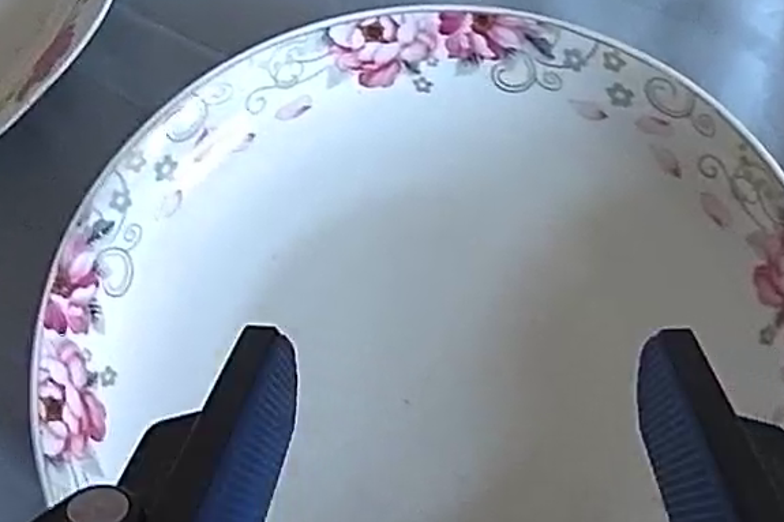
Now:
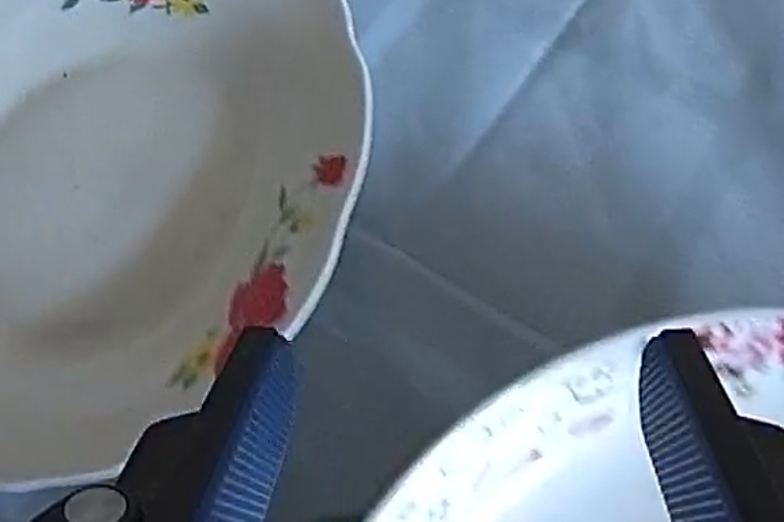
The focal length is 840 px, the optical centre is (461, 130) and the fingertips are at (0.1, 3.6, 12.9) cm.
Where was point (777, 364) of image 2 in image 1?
[446, 58]
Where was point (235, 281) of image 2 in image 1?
[40, 50]
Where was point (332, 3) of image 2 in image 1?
out of view
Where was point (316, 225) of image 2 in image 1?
out of view
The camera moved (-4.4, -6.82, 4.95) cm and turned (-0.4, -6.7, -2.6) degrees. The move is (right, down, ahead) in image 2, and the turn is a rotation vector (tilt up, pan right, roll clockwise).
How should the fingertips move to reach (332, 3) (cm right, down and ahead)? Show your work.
Match in image 1: out of view, so can't triangulate
Depth ~ 21.9 cm
Right of the camera = (x - centre x) * depth / focal length = (332 - 461) * 21.9 / 840 = -3.4 cm
Down from the camera = (y - centre y) * depth / focal length = (3 - 130) * 21.9 / 840 = -3.3 cm
From the fingertips = (right, down, depth) - fingertips = (-3.4, -3.3, 21.9) - (0.1, 3.6, 12.9) = (-3.5, -6.9, 9.0) cm
Would closing now pinch that exact spot? no
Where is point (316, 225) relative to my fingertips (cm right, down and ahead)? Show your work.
Match in image 1: out of view, so can't triangulate
Depth ~ 18.8 cm
Right of the camera = (x - centre x) * depth / focal length = (316 - 461) * 18.8 / 840 = -3.2 cm
Down from the camera = (y - centre y) * depth / focal length = (225 - 130) * 18.8 / 840 = 2.1 cm
From the fingertips = (right, down, depth) - fingertips = (-3.2, 2.1, 18.8) - (0.1, 3.6, 12.9) = (-3.3, -1.5, 5.9) cm
Would closing now pinch that exact spot? no
